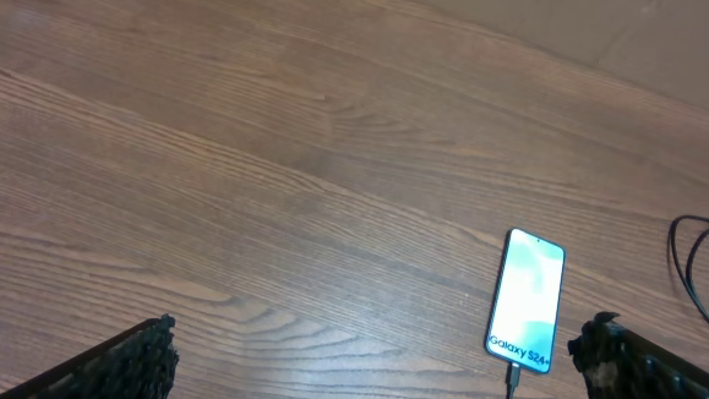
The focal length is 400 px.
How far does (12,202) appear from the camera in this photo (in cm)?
40.8

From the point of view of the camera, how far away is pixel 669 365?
2.68 inches

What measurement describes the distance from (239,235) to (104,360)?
0.37 metres

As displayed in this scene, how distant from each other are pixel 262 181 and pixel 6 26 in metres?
0.37

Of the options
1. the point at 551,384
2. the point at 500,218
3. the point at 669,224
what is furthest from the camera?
the point at 669,224

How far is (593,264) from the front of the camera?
49.8 cm

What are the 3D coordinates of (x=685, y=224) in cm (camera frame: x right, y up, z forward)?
(47.6, -3.6, 55.4)

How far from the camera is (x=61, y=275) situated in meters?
0.39

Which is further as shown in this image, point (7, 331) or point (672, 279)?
point (672, 279)

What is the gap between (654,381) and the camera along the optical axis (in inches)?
2.66

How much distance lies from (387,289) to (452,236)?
0.11 m

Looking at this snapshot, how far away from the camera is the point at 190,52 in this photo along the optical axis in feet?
1.73

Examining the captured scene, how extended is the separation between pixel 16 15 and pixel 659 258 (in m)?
0.89

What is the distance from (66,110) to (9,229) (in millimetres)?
146

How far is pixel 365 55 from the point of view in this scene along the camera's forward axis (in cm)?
57.9

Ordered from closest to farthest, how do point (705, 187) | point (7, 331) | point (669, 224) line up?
1. point (7, 331)
2. point (669, 224)
3. point (705, 187)

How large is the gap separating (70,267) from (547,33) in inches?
28.72

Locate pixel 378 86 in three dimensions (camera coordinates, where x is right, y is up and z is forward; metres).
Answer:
(0.035, 0.159, 0.559)

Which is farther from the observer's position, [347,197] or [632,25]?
[632,25]

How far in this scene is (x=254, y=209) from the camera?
45.0 cm

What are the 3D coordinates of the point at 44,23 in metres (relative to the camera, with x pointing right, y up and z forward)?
(-0.389, 0.221, 0.505)

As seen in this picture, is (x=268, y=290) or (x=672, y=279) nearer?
(x=268, y=290)

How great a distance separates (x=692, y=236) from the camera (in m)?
0.55
